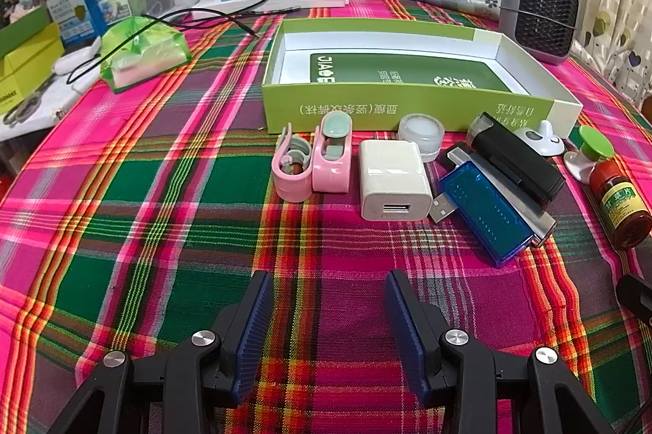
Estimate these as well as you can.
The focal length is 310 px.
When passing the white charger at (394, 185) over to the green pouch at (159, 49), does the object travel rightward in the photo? No.
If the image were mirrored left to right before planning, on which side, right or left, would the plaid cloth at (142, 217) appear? Right.
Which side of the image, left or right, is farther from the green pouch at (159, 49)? Right.
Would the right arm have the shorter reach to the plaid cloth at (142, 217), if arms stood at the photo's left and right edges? No.
